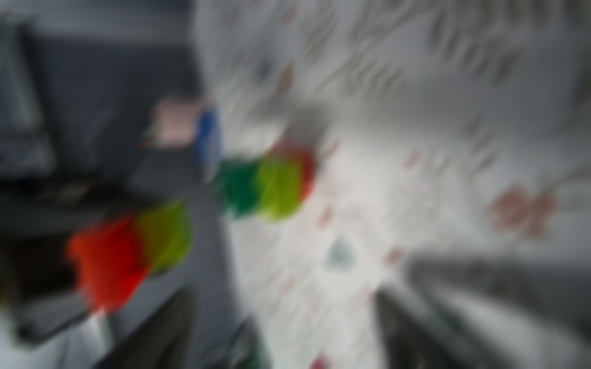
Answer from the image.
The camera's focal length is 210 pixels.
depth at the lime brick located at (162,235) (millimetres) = 117
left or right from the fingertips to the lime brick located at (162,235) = left
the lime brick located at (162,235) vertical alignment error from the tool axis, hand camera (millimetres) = 10 up
